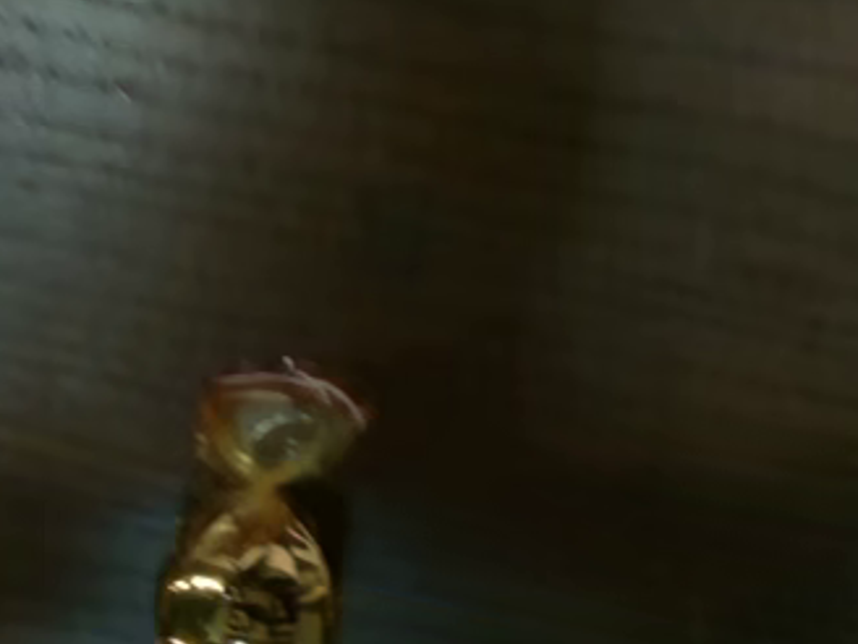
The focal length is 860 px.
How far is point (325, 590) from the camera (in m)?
0.094
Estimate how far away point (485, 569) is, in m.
0.107
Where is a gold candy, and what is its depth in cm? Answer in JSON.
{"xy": [244, 603], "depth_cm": 9.1}
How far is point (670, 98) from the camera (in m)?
0.088
